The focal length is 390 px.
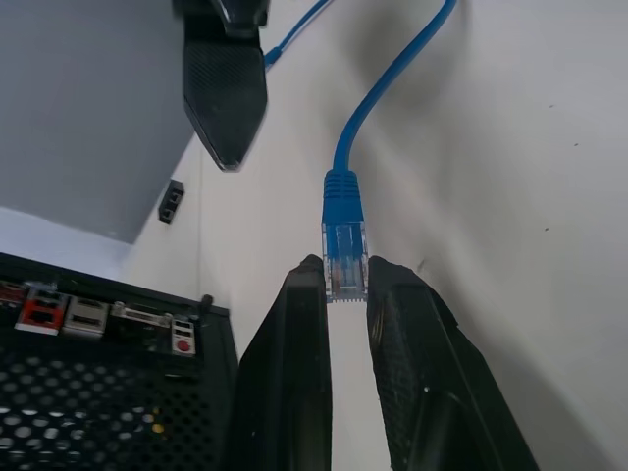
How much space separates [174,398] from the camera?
0.214 m

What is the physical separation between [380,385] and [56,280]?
22.6 cm

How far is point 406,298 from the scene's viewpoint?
0.243 feet

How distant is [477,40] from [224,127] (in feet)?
0.408

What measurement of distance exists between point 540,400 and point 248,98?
0.124 metres

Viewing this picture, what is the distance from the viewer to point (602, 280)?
0.107m

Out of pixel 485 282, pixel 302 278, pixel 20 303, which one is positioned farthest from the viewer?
pixel 20 303

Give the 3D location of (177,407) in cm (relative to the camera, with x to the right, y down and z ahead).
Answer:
(-7.4, 9.3, 21.0)

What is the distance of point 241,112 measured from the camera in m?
0.120

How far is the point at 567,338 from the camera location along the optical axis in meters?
0.109

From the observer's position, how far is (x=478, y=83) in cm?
16.3

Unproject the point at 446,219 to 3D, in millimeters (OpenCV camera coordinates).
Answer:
(54, -8, 155)

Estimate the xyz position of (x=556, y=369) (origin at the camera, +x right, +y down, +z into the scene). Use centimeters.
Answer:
(6.9, 3.7, 10.9)

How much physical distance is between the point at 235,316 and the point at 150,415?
0.333 feet

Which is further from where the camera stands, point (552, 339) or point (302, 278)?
point (552, 339)

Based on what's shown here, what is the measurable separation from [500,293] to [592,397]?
0.038 metres

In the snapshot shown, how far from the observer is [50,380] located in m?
0.184

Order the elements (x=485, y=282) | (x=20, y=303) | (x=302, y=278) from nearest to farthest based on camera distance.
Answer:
1. (x=302, y=278)
2. (x=485, y=282)
3. (x=20, y=303)

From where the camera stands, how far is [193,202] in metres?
0.472

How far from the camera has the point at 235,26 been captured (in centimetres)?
12.3

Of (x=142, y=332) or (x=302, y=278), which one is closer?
(x=302, y=278)

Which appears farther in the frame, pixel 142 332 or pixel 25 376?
pixel 142 332

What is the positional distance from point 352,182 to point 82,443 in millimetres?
167
